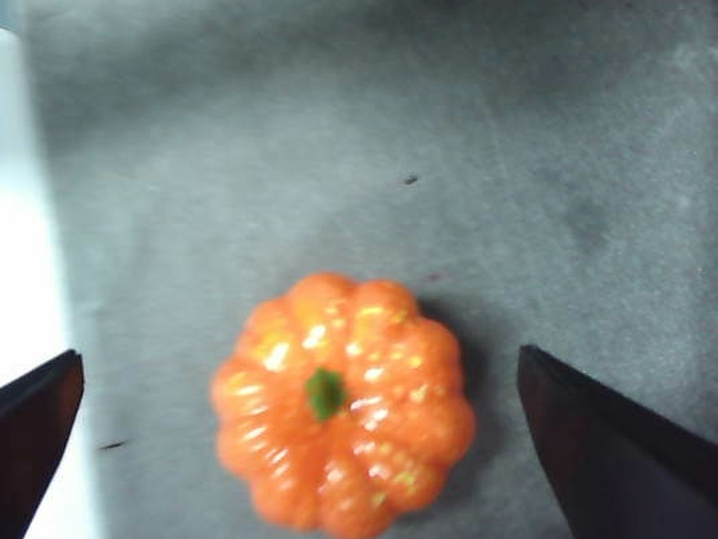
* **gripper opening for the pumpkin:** 8.1 cm
